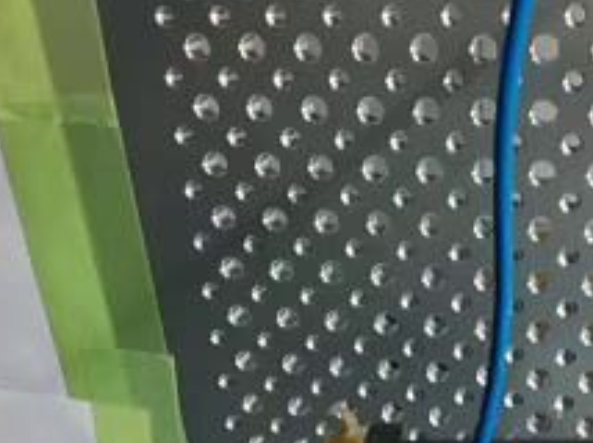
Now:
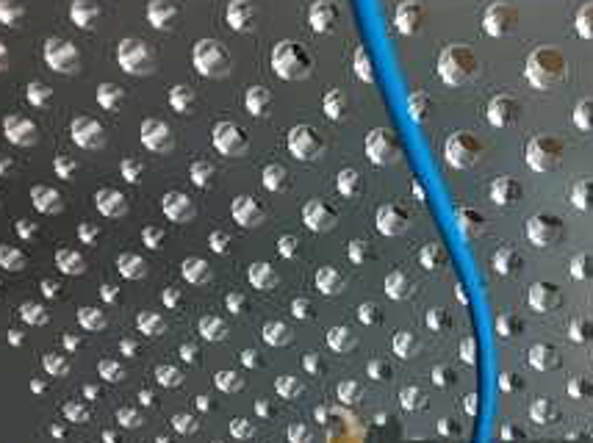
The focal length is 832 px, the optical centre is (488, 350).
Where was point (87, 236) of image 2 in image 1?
out of view
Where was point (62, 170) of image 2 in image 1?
out of view
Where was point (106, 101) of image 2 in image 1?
out of view
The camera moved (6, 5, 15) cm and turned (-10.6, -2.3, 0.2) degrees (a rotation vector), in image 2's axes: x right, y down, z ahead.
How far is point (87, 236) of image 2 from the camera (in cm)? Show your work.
Match in image 1: out of view, so can't triangulate
Depth ≈ 24.1 cm
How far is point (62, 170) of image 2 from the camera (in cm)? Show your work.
Match in image 1: out of view, so can't triangulate
Depth ≈ 22.9 cm
